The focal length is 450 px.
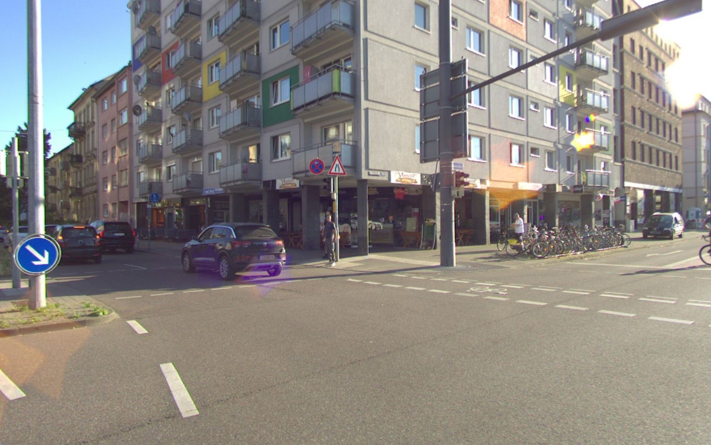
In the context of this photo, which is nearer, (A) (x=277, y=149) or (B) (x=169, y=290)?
(B) (x=169, y=290)

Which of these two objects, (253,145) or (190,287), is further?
(253,145)

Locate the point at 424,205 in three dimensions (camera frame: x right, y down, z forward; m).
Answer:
(3.38, -0.81, 22.08)

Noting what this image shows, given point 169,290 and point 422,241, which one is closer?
point 169,290

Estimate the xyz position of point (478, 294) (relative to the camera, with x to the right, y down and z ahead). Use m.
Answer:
(2.59, 1.48, 9.64)

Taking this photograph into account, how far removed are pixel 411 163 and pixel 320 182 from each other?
13.8 ft

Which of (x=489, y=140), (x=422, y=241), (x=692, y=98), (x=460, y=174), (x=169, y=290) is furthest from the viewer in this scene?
(x=692, y=98)

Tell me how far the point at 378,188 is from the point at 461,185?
25.7 feet

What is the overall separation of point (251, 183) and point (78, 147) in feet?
152

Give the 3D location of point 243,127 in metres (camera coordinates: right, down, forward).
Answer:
(-5.92, -4.83, 23.02)

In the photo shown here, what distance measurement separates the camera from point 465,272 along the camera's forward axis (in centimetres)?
1435

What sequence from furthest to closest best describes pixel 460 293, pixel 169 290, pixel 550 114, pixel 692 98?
pixel 692 98
pixel 550 114
pixel 169 290
pixel 460 293

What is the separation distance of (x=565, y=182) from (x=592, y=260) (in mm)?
13603

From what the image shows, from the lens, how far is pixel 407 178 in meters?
20.0

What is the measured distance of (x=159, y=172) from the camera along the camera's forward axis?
36597mm

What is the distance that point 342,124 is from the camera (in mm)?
19732

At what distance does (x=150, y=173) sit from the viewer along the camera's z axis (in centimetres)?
3721

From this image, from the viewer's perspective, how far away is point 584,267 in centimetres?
1575

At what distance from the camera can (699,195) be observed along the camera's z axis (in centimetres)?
6289

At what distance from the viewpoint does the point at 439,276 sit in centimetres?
1356

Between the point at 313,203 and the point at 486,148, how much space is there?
1014 centimetres

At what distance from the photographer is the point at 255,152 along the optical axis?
25.2 meters

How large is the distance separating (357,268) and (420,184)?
6560 millimetres
